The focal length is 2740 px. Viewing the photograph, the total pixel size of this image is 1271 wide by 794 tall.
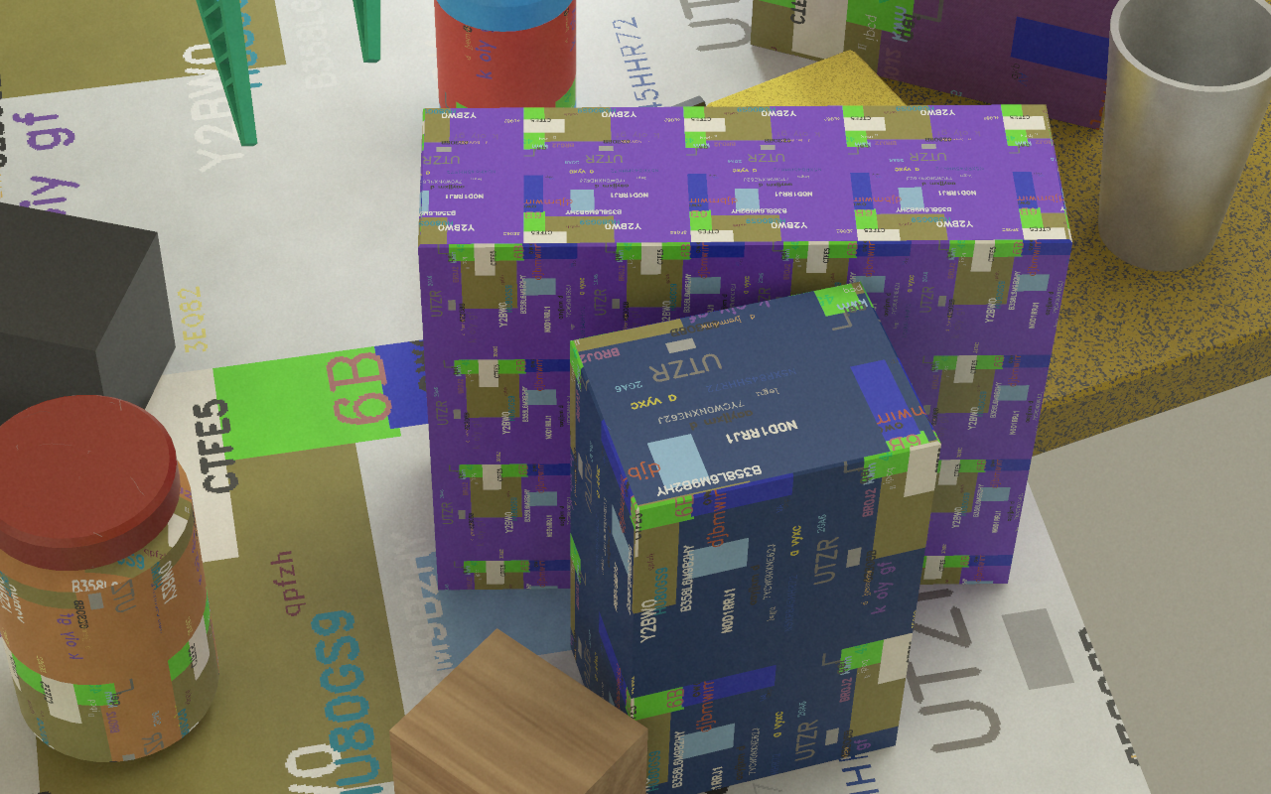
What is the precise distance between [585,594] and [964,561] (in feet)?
0.472

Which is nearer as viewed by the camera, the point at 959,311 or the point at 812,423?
the point at 812,423

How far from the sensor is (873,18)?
3.652ft

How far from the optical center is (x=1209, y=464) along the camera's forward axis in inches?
88.20

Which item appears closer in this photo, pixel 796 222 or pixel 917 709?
pixel 796 222

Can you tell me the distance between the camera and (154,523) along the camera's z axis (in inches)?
32.58

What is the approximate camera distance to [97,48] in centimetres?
113.9

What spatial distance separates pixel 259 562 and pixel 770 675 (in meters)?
0.203

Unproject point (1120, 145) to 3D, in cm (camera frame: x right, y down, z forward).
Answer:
(18.2, -9.4, 102.4)

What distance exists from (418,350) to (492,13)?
0.429 ft

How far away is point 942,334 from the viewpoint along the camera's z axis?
33.87 inches

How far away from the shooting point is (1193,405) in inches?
89.92

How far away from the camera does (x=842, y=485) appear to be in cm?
79.6

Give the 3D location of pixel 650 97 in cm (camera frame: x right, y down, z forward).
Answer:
(0.6, -12.3, 112.4)

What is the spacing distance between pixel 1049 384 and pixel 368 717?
11.35 inches

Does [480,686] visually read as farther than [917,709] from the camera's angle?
No

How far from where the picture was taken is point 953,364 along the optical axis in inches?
34.28
